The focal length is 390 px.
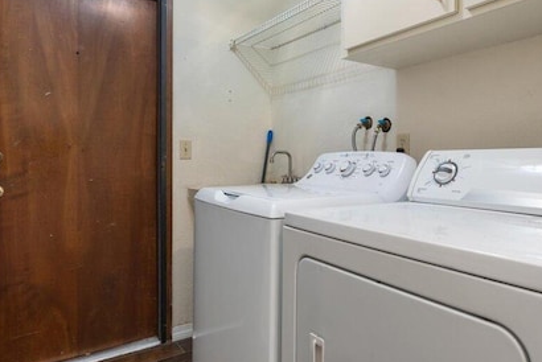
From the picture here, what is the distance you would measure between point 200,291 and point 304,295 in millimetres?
723

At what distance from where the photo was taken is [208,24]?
2.48m

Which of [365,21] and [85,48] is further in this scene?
[85,48]

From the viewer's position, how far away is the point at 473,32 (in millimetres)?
1227

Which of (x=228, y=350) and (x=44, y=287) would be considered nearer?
(x=228, y=350)

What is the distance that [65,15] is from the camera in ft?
7.05

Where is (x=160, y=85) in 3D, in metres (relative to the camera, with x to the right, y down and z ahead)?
(-0.63, -0.56, 2.36)

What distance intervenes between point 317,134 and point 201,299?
3.75 feet

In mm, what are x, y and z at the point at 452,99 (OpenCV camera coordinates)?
(749, -334, 1526)

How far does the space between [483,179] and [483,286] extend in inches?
26.9

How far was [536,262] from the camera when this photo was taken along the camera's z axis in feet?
1.67

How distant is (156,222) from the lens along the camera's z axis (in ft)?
7.96

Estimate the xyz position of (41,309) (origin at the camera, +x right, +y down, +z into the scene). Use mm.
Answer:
(-1158, 655, 2193)

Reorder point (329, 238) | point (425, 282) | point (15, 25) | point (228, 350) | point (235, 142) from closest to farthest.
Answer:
1. point (425, 282)
2. point (329, 238)
3. point (228, 350)
4. point (15, 25)
5. point (235, 142)

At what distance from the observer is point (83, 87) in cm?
221

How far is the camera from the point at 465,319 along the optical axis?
0.60 metres

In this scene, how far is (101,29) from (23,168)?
83 cm

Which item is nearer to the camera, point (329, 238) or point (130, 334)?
point (329, 238)

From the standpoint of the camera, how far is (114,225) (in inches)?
91.8

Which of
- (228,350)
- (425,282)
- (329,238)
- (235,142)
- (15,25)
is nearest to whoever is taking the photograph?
(425,282)

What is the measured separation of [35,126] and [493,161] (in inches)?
83.0

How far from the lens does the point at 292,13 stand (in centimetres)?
203

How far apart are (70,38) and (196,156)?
2.94 ft
